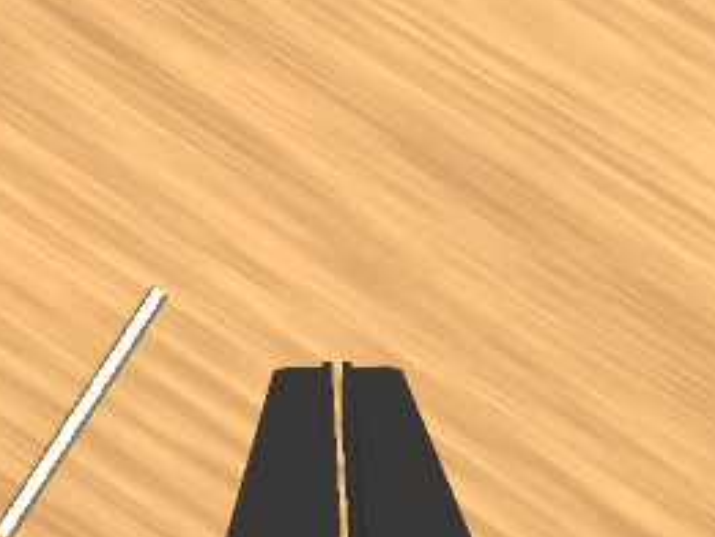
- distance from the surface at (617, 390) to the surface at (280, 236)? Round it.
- 6 cm.
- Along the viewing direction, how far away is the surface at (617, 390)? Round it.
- 18 cm.
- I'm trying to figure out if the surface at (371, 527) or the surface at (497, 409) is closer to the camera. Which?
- The surface at (371, 527).
